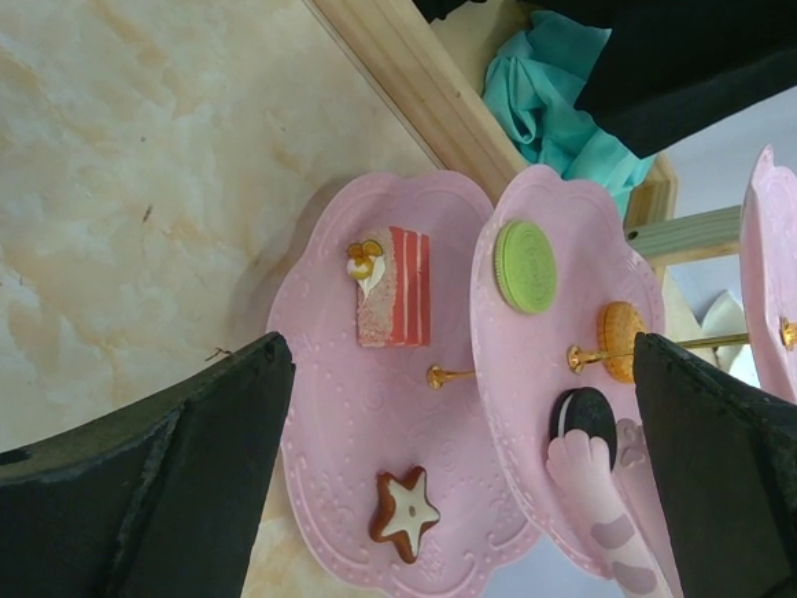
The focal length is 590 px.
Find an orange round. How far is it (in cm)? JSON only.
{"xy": [619, 338], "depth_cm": 33.6}
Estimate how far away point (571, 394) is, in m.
0.288
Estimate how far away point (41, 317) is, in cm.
22.2
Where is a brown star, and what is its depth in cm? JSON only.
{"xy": [406, 513], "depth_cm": 32.2}
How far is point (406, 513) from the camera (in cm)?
32.2
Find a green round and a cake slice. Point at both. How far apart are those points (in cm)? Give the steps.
Green round: pixel (524, 265), depth ≈ 27.9 cm
Cake slice: pixel (391, 285), depth ≈ 32.0 cm
Gap across the image ≈ 6.8 cm
Depth gap = 32.0 − 27.9 = 4.1 cm
Total distance = √(gap across the image² + depth gap²) = √(6.8² + 4.1²) = 7.9 cm
